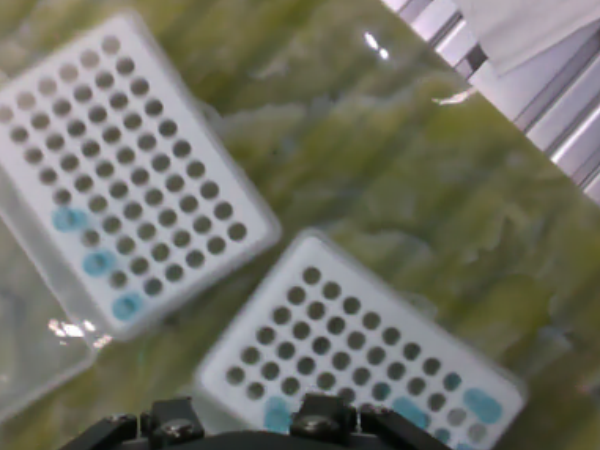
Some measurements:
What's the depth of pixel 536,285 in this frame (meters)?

0.358

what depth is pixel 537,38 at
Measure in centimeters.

35.7

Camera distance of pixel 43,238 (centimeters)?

29.3

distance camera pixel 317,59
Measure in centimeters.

34.8

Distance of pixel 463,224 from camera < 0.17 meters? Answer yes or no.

no

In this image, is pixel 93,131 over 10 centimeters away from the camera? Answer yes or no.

yes

